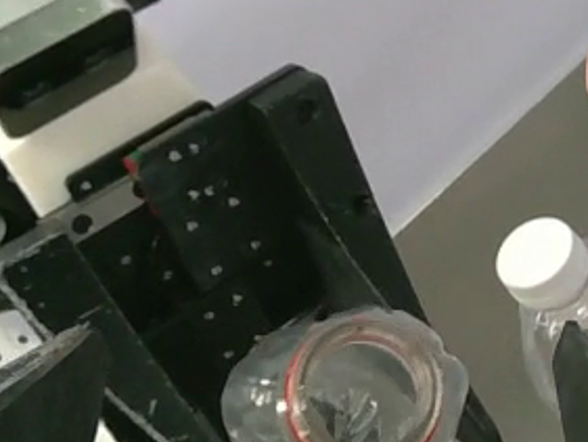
How far from the camera would you say the spot at pixel (519,76) is (centimeters)? No need to be exact. Digits only.
Answer:
87
What's the depth to the spot at pixel (281,133) (centimeters)? No need to be exact. Digits only.
Answer:
23
What's the camera depth reading for the white cap at (540,260) (centimeters)? No need to be exact. Digits only.
Answer:
36
In this picture, how far from the camera is the spot at pixel (252,49) (centimeters)? No need to be exact. Digits only.
Answer:
78
Determine whether the spot at pixel (528,174) is positioned farther from the camera than the spot at pixel (377,260). Write 1 for yes and 0 for no.
Answer:
1
Tell me if the spot at pixel (9,187) is farther away than the spot at pixel (337,61). Write 1 for yes and 0 for no.
Answer:
0
What is the true 3D distance from the spot at pixel (377,260) to the white cap at (540,260) (centimeters)? No need to be exact. Digits only.
Answer:
15
In three-dimensional space, how far apart are the spot at pixel (528,174) and the spot at pixel (337,61) (centimeters)? No need to be exact. Digits only.
Answer:
22
